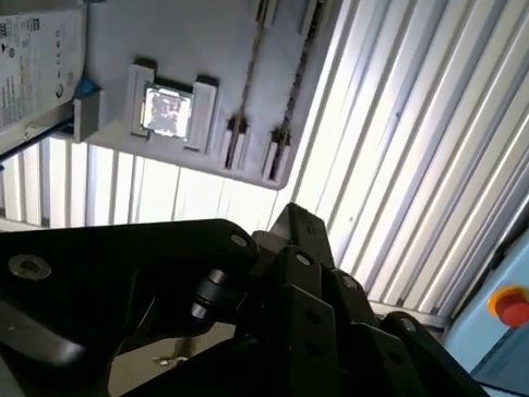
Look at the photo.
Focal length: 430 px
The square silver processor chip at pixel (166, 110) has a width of 0.036 metres.
